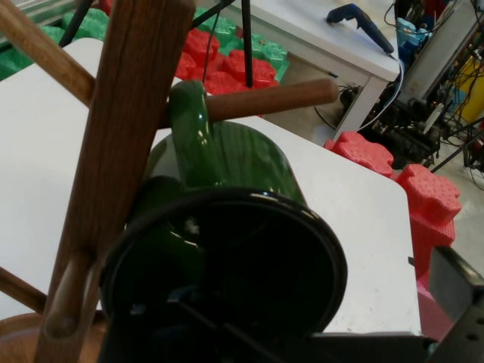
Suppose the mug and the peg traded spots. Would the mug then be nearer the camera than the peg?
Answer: yes
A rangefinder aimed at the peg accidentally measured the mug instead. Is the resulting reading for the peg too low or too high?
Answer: too high
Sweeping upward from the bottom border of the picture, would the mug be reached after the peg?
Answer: no
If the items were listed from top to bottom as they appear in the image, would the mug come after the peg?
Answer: yes
